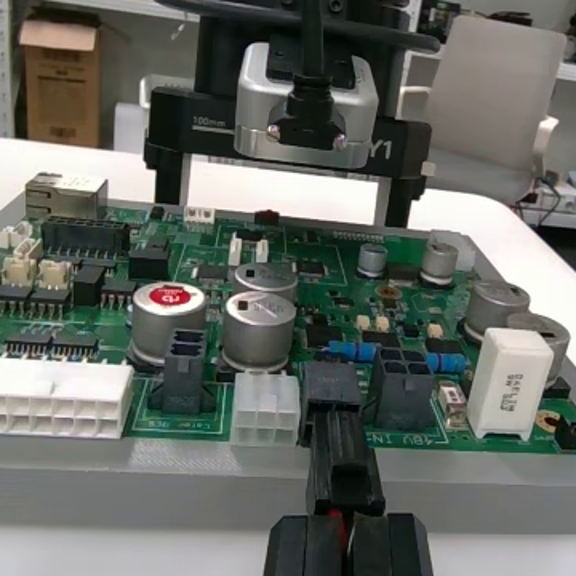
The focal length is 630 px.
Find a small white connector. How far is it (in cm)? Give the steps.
Location: (13, 397)
Endpoints: (57, 435), (60, 362)
Size in the image = √((60 - 57)² + (435 - 362)²) = 73 px
Physical size ≈ 1.6 cm
Depth = focal length × physical size / size in the image = 630 × 1.6 / 73 = 13.8 cm
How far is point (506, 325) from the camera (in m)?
0.19
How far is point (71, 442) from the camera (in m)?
0.13
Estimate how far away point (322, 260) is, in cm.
23.6
